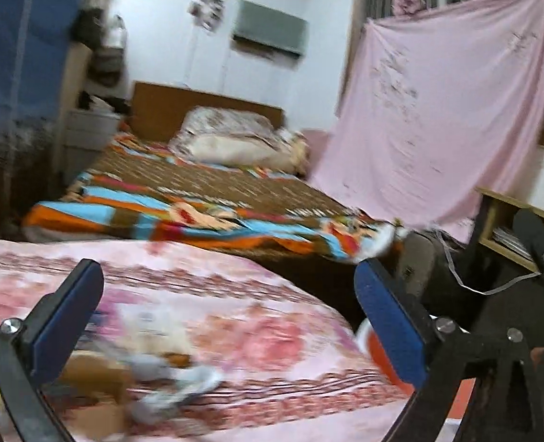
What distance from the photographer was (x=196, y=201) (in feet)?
3.689

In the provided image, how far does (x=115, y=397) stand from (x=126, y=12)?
9.372ft

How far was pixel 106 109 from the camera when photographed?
73.88 inches

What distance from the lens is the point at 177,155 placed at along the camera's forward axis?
203.9 cm

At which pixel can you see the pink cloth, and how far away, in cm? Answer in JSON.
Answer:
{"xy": [230, 352], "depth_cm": 26.0}

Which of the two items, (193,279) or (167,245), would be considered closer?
(193,279)

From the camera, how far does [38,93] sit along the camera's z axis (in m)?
1.021

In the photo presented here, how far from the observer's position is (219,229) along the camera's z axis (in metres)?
0.858

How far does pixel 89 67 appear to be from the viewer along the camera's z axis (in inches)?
73.61

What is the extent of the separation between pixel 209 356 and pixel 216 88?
2.615 metres

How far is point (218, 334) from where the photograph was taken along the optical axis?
0.906 feet

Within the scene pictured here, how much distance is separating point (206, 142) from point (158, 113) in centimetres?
64.3

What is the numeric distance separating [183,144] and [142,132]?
0.504 m

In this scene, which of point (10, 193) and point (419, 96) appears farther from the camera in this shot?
point (419, 96)

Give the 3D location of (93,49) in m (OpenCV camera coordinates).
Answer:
(-1.271, -1.224, 1.570)

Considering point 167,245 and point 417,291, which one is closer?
point 167,245

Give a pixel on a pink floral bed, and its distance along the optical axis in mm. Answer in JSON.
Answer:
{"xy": [255, 329], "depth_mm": 296}

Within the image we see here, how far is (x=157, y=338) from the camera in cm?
23.3

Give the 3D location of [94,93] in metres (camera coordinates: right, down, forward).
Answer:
(-1.513, -1.072, 2.024)
